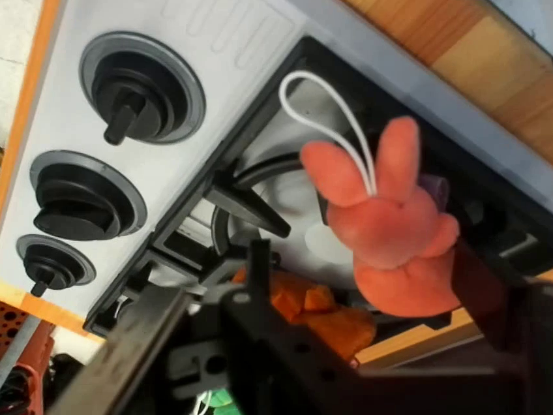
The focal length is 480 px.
Looking through the camera, the point at (511, 287) is about twelve centimetres away.
The z-distance from the camera to the burner grate located at (248, 207) is nineteen centimetres.
The image puts the point at (76, 108) at a depth of twenty centimetres.
